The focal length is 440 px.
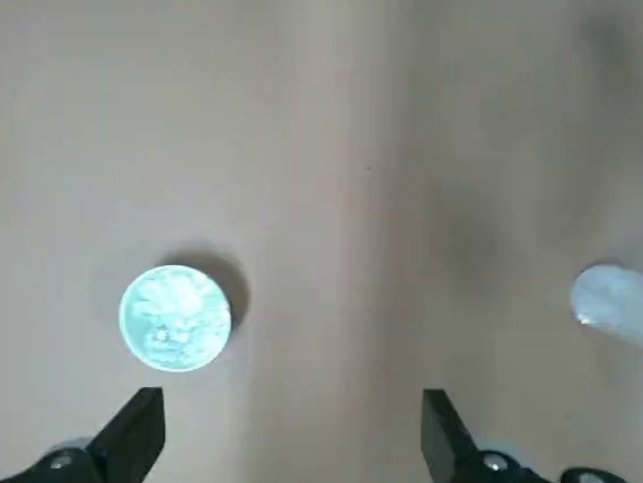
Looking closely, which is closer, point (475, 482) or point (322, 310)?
point (475, 482)

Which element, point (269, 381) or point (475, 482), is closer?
point (475, 482)

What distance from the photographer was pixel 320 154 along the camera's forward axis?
0.57 m

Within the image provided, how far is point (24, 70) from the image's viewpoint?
558mm

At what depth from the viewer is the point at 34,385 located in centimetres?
59.3

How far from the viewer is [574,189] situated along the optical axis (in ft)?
1.91

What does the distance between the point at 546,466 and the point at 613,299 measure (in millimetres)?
269

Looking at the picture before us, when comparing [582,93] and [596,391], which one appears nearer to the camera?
[582,93]

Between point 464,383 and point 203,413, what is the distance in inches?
14.36

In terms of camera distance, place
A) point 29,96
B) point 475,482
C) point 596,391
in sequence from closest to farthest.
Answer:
point 475,482 < point 29,96 < point 596,391

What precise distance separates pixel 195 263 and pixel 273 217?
121mm

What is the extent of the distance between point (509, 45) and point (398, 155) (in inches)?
7.74

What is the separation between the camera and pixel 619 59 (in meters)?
0.57

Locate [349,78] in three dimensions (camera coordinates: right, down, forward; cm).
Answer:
(3.5, -20.8, 56.4)

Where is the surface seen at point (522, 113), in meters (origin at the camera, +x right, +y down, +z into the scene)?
(0.261, -0.166, 0.571)

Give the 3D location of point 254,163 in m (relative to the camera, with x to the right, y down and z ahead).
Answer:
(-0.087, -0.102, 0.572)

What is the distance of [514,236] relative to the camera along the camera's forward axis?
0.59 meters

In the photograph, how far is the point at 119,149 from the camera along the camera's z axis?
56.9 cm

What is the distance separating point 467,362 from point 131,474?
0.56m

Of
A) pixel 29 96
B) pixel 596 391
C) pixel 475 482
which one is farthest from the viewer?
pixel 596 391

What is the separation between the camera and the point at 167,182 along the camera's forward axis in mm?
573

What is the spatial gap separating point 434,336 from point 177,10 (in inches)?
21.28

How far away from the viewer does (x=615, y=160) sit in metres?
0.58
